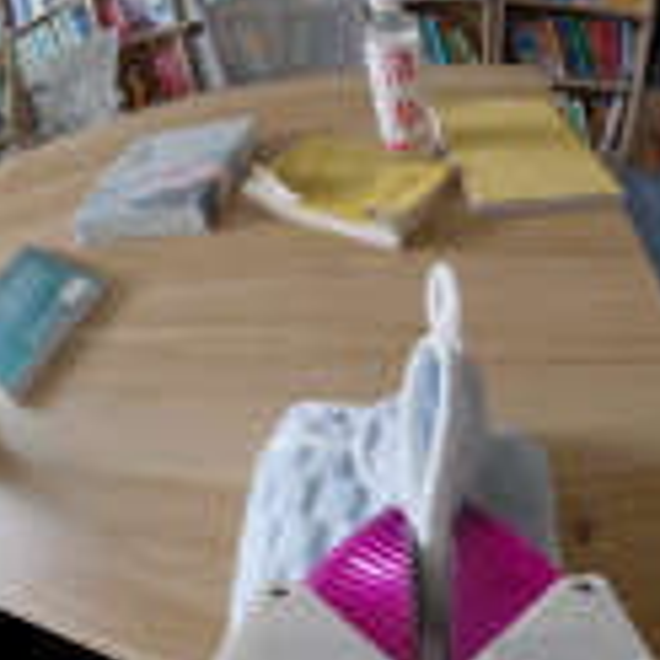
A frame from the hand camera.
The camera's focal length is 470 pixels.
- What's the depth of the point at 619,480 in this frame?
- Roughly 26.4 centimeters.
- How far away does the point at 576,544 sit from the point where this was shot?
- Roughly 24.6 centimeters.
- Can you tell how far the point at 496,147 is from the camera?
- Roughly 51.6 centimeters.
